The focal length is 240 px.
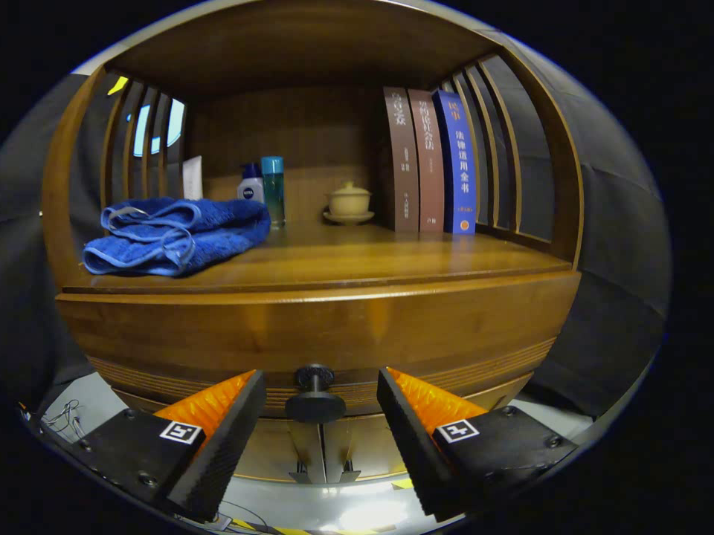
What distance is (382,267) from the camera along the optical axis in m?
0.167

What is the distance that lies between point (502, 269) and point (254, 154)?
0.462 m

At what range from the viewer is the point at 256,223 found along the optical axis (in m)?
0.269

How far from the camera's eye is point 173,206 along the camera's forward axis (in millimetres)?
170

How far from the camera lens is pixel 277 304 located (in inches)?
4.74

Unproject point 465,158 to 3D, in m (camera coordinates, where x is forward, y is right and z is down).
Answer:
(0.285, 0.157, -0.174)

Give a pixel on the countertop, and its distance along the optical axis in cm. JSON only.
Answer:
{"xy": [362, 256], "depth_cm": 19.6}

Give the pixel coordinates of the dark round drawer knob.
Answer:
(314, 394)

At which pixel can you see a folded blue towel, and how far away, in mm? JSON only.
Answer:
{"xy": [175, 234], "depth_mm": 161}

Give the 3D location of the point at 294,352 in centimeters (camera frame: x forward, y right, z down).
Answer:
(12.9, -3.5, 5.6)

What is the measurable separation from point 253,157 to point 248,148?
2.5cm

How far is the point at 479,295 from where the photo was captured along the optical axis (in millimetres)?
139

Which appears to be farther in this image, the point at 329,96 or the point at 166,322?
the point at 329,96

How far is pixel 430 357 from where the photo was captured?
0.145m

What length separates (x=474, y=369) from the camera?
0.156 metres

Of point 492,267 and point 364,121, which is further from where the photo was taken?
point 364,121

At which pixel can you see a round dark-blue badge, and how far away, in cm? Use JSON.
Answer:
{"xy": [251, 186], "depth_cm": 37.2}

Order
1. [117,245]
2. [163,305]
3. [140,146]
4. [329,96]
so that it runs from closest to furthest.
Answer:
[163,305] → [117,245] → [140,146] → [329,96]

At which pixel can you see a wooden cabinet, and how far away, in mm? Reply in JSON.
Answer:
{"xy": [317, 327], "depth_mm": 127}

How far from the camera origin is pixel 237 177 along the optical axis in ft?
1.342

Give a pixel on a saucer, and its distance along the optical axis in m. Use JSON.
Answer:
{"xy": [349, 220], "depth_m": 0.383}

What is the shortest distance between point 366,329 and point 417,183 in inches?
10.19

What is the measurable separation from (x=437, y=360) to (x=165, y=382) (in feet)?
0.657
